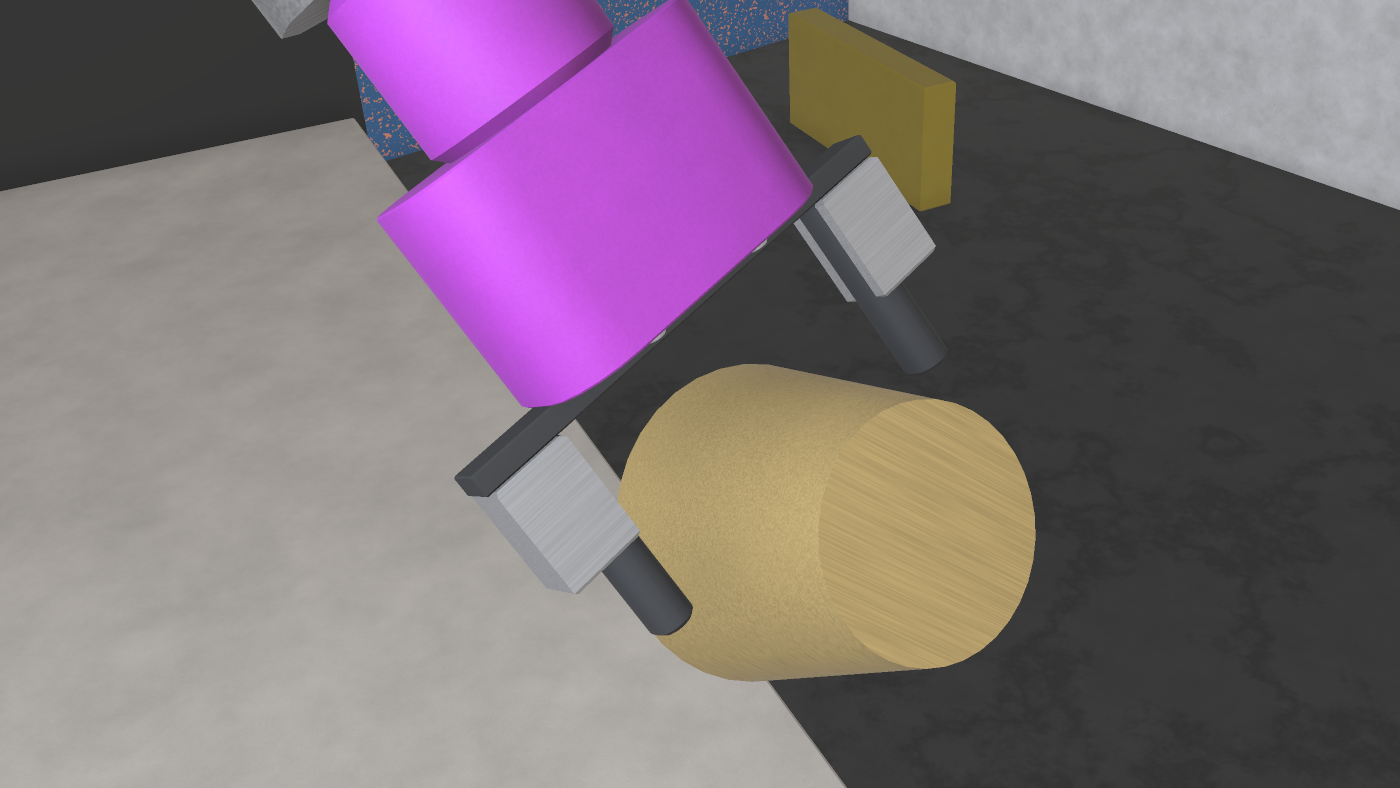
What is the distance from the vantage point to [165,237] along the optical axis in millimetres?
1297

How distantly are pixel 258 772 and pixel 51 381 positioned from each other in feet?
1.595

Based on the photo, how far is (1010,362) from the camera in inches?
96.79

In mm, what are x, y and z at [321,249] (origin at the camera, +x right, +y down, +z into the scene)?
(-337, -129, 1259)

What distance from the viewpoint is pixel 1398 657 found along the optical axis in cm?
181.6

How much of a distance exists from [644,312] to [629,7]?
341.6cm

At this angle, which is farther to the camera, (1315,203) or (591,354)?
(1315,203)

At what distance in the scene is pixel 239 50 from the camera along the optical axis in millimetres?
1440

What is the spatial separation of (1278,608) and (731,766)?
140.4 centimetres

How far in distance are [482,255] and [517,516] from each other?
5.7 cm

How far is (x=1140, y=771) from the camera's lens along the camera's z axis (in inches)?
66.17

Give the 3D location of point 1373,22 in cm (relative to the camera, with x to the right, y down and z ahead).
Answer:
(131.8, -72.7, 277.0)

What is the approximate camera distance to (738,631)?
341 millimetres

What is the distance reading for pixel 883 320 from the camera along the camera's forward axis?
360mm

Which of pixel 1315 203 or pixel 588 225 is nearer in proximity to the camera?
pixel 588 225

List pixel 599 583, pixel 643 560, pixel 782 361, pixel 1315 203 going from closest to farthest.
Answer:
1. pixel 643 560
2. pixel 599 583
3. pixel 782 361
4. pixel 1315 203

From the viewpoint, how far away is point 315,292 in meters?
1.191

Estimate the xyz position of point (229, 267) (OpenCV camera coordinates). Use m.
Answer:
(-0.412, -0.111, 1.239)

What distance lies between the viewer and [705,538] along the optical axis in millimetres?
337

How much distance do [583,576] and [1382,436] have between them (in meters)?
2.201

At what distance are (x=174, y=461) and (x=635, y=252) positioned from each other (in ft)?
2.546

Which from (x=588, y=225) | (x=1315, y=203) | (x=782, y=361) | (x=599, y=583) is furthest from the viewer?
(x=1315, y=203)

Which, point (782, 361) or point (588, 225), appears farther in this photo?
point (782, 361)
